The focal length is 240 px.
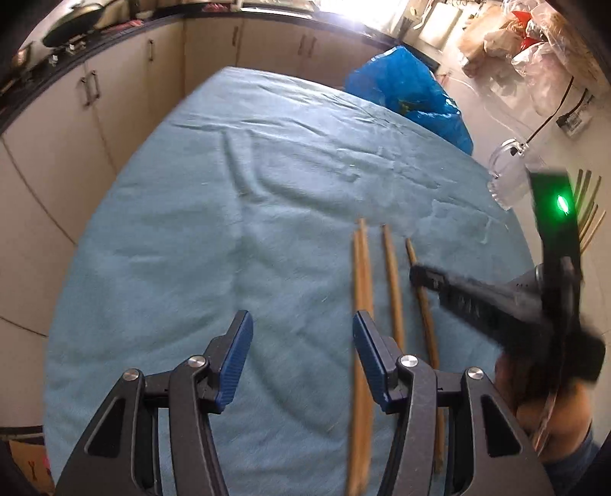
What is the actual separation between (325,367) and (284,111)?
30.3 cm

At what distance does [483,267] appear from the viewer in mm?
249

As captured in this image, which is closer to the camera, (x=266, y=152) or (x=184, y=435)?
(x=184, y=435)

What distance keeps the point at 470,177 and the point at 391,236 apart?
0.32 meters

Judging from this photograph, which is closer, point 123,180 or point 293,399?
point 293,399

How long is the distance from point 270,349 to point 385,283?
0.364ft

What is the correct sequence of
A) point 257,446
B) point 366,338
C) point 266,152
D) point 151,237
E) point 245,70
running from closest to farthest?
point 366,338, point 257,446, point 151,237, point 266,152, point 245,70

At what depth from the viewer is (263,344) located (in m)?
0.14

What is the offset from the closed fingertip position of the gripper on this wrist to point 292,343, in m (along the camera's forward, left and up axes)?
(0.019, 0.007, -0.025)

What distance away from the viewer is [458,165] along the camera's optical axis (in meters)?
0.37

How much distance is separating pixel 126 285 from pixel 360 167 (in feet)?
0.86

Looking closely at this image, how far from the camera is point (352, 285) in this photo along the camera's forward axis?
0.18m

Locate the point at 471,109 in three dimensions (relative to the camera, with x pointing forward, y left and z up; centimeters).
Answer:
(62.8, -68.6, 59.5)

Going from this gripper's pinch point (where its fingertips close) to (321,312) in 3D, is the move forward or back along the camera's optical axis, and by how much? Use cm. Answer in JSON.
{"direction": "forward", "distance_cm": 3.5}

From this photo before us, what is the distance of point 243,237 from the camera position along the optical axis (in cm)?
17.6

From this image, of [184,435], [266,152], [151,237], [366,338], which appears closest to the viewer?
[184,435]

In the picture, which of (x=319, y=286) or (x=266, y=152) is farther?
(x=266, y=152)

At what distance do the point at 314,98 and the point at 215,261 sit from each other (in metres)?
0.31

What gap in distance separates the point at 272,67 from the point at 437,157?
45.61 inches

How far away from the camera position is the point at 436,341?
180mm

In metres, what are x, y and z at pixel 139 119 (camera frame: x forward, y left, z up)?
(0.807, 0.813, 0.676)

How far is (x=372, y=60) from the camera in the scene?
1.460ft

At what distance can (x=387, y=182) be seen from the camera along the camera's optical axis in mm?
259

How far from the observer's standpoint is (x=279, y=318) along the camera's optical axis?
0.511 feet

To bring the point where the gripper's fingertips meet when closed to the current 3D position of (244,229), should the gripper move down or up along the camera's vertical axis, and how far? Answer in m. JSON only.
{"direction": "up", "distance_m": 0.055}

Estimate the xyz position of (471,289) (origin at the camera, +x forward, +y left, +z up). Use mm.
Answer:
(100, -89, -18)

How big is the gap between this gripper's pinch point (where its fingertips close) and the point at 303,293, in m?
0.04
